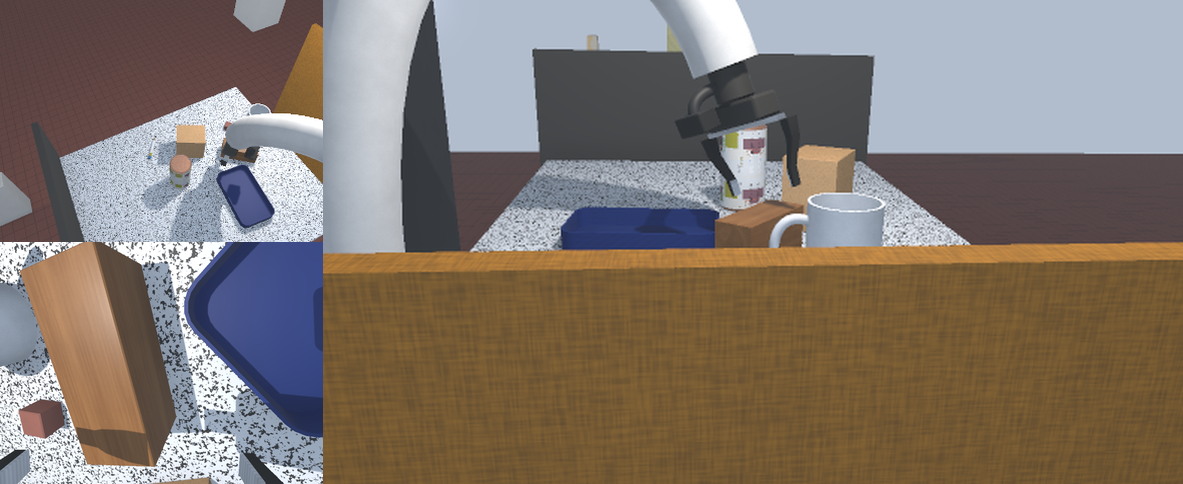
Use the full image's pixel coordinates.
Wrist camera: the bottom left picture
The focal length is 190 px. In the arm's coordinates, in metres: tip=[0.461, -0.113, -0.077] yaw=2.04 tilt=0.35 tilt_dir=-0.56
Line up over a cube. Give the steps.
Cube: at (42, 418)
Where the gripper would land: (145, 443)
Gap right in the image ~ -0.110 m
Gap up in the image ~ -0.026 m (measured in the arm's xy plane; from this camera angle, the point appears above the landing spot)
Image right, in the arm's axes = (cos(yaw), sin(yaw)) = (cos(2.04), sin(2.04)) = (-0.452, 0.892)
Image up, in the arm's axes = (-sin(yaw), cos(yaw)) = (-0.892, -0.452)
Move = gap right * image right + gap up * image up = -0.110 * (-0.452, 0.892) + (-0.026) * (-0.892, -0.452) = (0.073, -0.086) m
Target = tip + move = (0.461, -0.113) + (0.073, -0.086) = (0.534, -0.199) m
Distance to move = sqrt(0.073**2 + (-0.086)**2) = 0.113 m
Lined up to begin with (within 0.02 m)? 0.113 >= 0.02, so no
